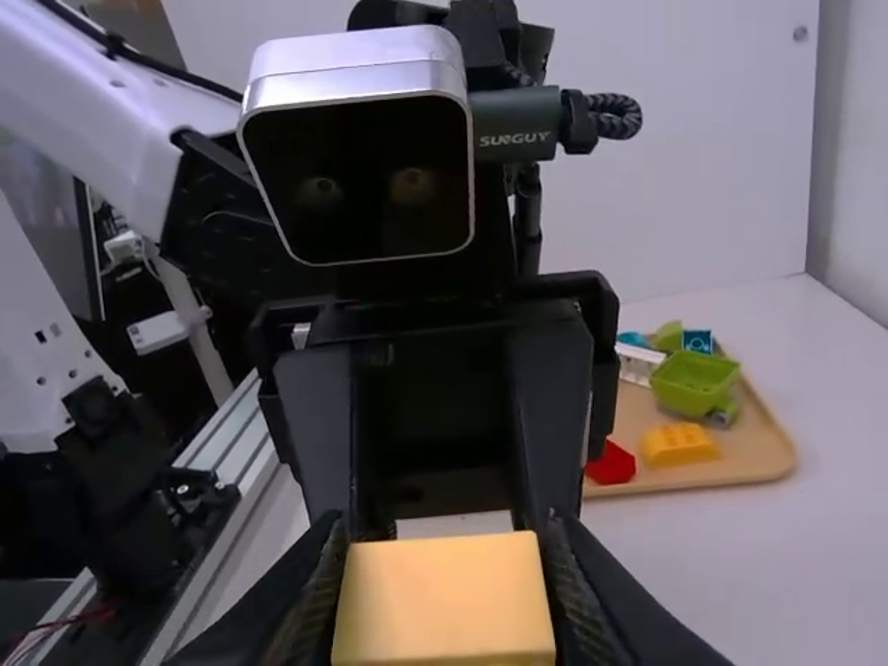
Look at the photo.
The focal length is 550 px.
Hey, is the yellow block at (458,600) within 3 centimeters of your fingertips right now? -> yes
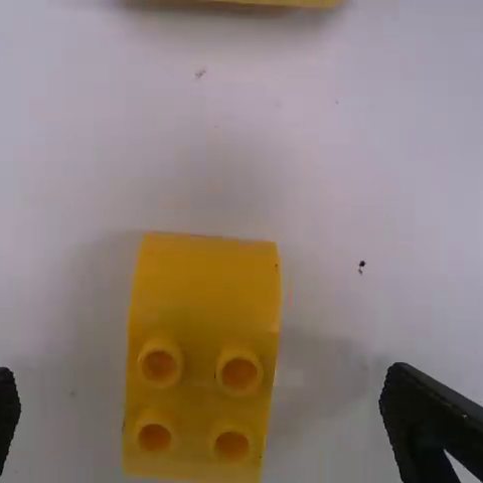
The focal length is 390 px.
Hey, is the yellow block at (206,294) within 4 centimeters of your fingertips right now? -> yes
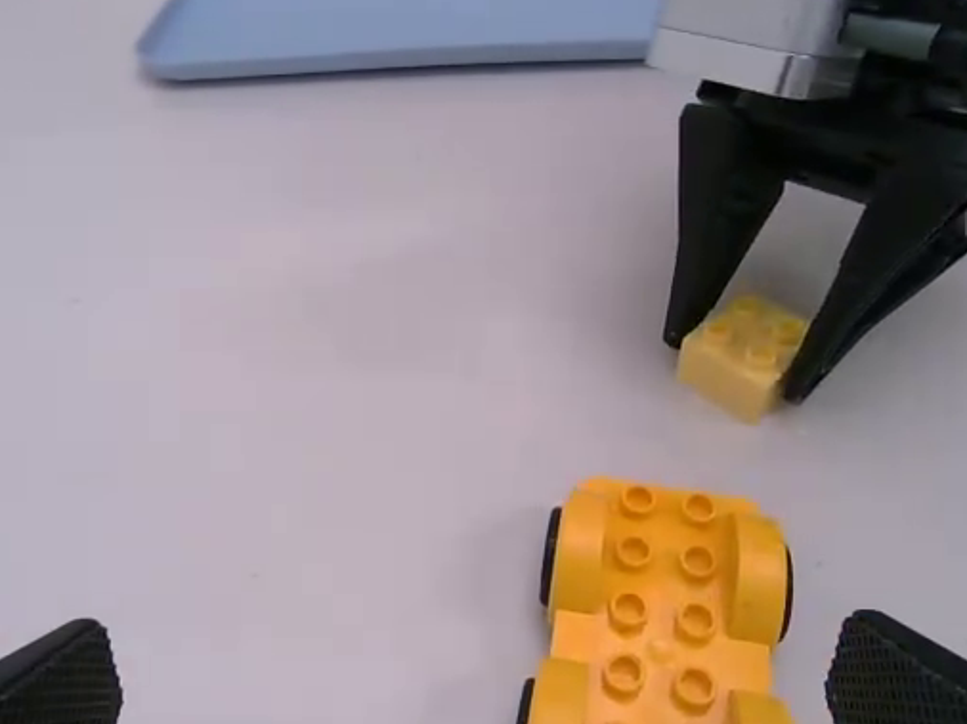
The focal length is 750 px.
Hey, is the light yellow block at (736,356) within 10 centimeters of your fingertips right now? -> no
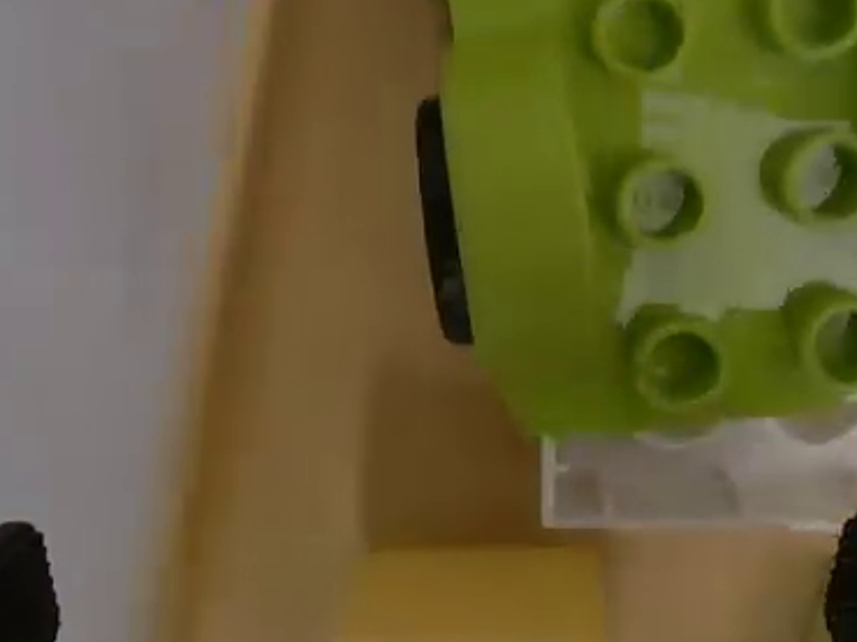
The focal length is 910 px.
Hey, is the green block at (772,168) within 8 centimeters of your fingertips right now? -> yes
